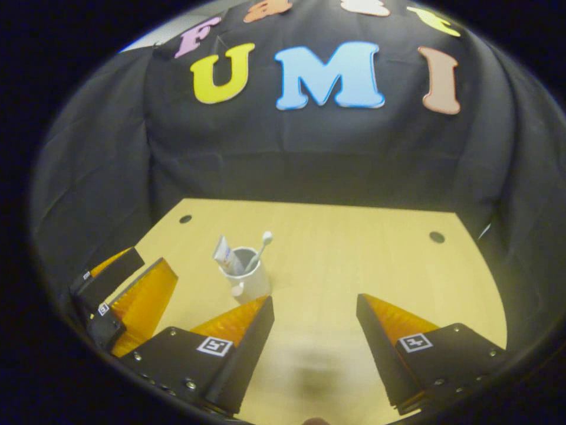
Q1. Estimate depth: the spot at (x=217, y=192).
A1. About 84.4 centimetres

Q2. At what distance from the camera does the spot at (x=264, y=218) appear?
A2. About 59.1 centimetres

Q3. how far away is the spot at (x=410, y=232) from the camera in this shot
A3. About 44.6 centimetres

